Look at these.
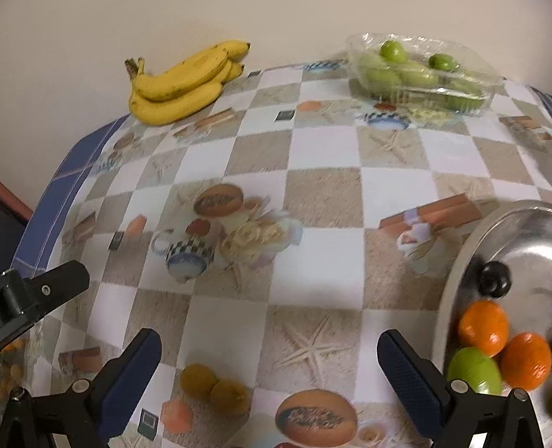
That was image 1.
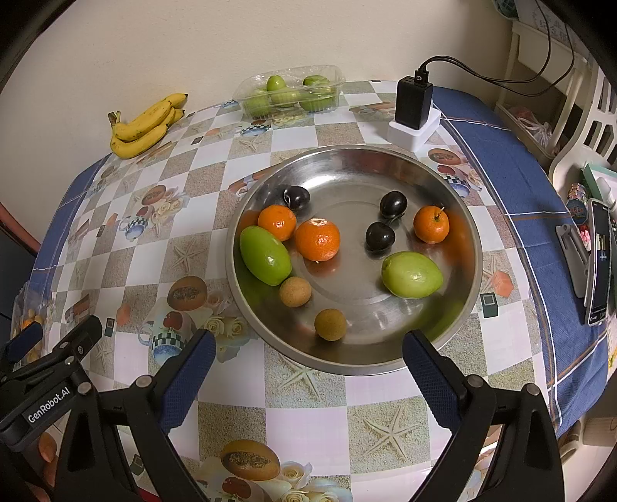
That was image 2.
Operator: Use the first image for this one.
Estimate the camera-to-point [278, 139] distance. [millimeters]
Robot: around 267 mm
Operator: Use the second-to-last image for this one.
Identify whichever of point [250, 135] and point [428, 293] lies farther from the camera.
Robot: point [250, 135]
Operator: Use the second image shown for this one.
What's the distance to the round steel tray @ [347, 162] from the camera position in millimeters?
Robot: around 252 mm
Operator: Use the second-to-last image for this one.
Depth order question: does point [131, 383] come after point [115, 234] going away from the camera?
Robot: no
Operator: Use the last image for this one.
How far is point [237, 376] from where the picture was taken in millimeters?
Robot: around 184 mm
